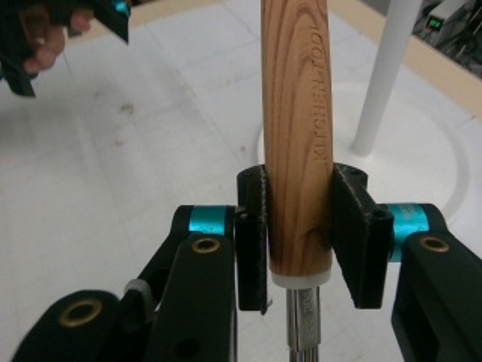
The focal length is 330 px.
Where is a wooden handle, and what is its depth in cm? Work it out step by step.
Pixel: (297, 74)
Endpoints: (264, 139), (331, 137)
Apparent span = sqrt((331 - 264)^2 + (139 - 137)^2) = 67 px
Actual span: about 2.1 cm
Depth = focal length * actual span / apparent span = 330 * 2.1 / 67 = 10.3 cm
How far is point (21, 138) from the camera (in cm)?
36.6
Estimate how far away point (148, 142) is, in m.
0.354
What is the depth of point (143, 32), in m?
0.485
